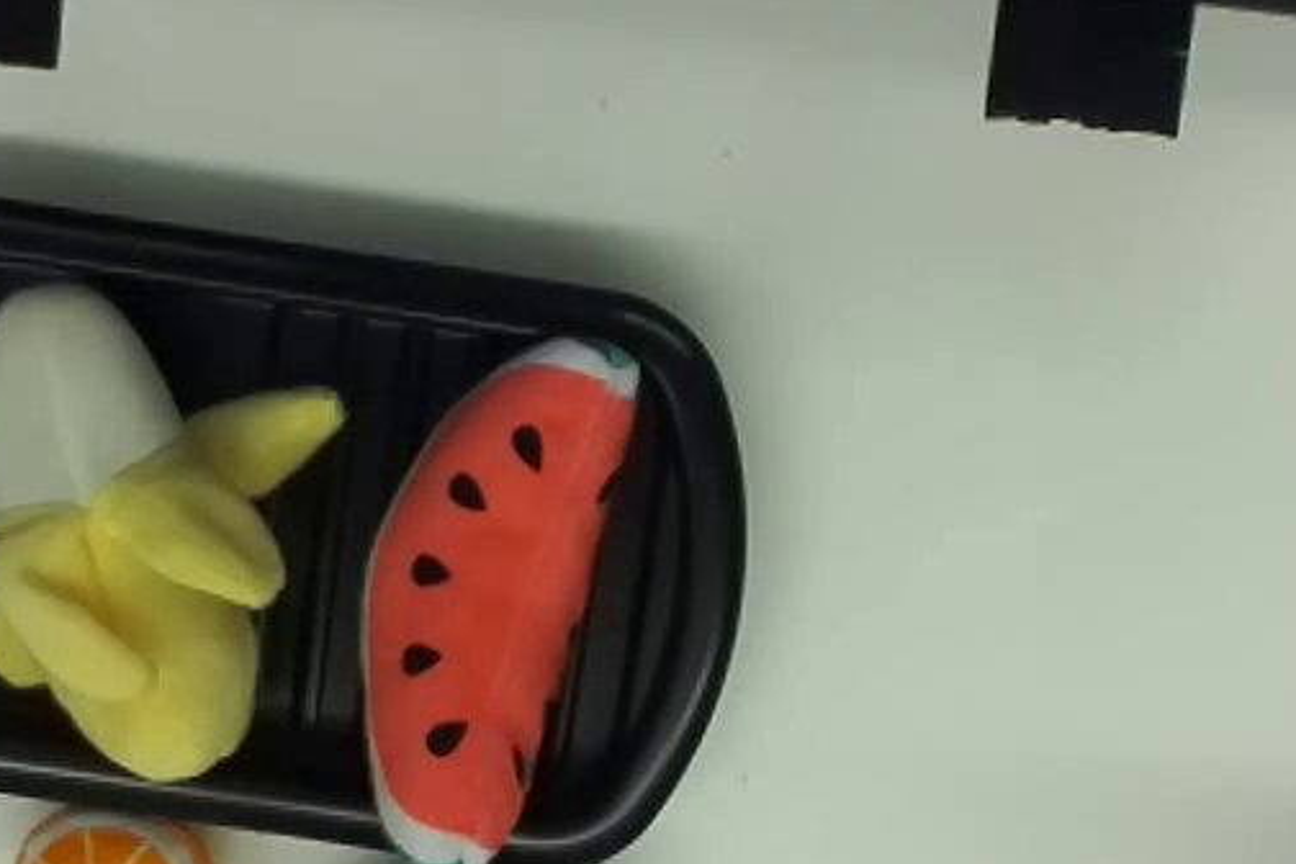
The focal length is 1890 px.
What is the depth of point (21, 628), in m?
0.462
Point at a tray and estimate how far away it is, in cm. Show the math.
Pixel: (268, 315)
Opposite edges: (201, 822), (287, 242)
Apparent size = sqrt((287 - 201)**2 + (822 - 242)**2) = 586 px
Actual size ~ 15.4 cm
Depth = focal length * actual size / apparent size = 1890 * 15.4 / 586 = 49.7 cm
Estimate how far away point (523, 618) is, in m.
0.468
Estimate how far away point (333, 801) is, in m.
0.505
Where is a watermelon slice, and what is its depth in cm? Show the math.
Pixel: (497, 513)
Opposite edges: (397, 847), (551, 340)
Apparent size = sqrt((551 - 397)**2 + (847 - 340)**2) = 530 px
Actual size ~ 13.0 cm
Depth = focal length * actual size / apparent size = 1890 * 13.0 / 530 = 46.4 cm
